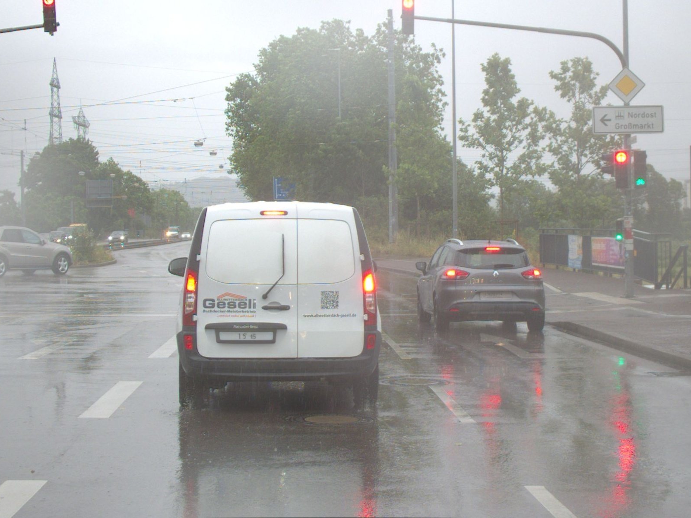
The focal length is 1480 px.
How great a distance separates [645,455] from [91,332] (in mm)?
22037

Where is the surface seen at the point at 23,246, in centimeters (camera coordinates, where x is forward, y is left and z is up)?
(5058, 1105, 43)

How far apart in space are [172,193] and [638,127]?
69.8ft

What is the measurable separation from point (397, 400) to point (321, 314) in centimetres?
95

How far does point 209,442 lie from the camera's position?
1217 cm

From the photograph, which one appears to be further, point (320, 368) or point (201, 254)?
point (201, 254)

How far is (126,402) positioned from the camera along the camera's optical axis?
13.3 meters

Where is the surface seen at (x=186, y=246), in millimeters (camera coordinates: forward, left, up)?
(12243, 1314, 103)

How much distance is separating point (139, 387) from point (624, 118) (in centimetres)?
2165

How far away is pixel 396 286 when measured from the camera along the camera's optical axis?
488 inches

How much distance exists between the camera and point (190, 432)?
39.9ft

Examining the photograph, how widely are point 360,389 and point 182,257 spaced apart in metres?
1.85

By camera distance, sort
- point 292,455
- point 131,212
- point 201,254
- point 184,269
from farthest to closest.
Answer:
point 184,269
point 201,254
point 131,212
point 292,455

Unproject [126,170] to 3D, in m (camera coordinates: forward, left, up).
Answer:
(12.14, 1.80, 0.72)

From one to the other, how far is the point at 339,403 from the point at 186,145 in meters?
2.45

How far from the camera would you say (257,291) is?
12247mm

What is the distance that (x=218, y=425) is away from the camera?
12179 millimetres

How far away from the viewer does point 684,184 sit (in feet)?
105

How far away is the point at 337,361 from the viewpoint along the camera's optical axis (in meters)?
12.3

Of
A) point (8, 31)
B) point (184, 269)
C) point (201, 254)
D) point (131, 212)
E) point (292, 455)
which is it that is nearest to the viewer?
point (292, 455)

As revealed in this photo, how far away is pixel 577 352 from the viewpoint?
1266 inches

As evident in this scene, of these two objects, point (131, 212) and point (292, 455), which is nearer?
point (292, 455)
